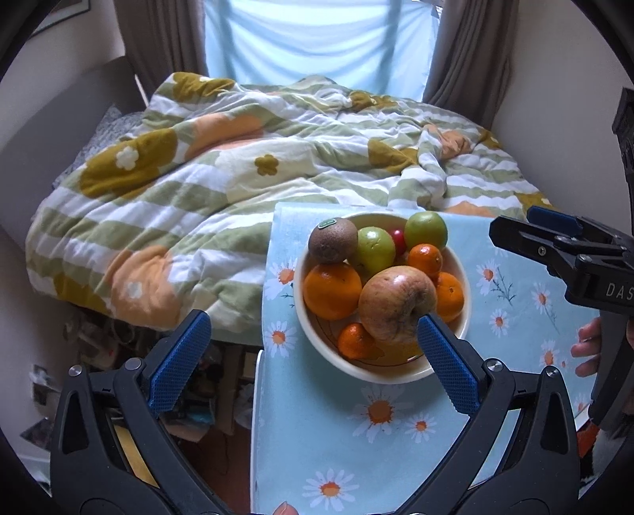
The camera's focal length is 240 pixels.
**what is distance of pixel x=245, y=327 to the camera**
Roughly 0.434 meters.

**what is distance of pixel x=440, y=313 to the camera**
Roughly 0.214 meters.

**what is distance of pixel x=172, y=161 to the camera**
Roughly 0.606 meters.

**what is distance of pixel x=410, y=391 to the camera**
Roughly 0.206 meters.

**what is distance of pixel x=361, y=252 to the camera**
Roughly 0.245 meters.

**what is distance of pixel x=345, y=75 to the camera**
Roughly 1.176 meters.

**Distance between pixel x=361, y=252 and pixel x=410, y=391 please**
Estimated: 0.160 meters.

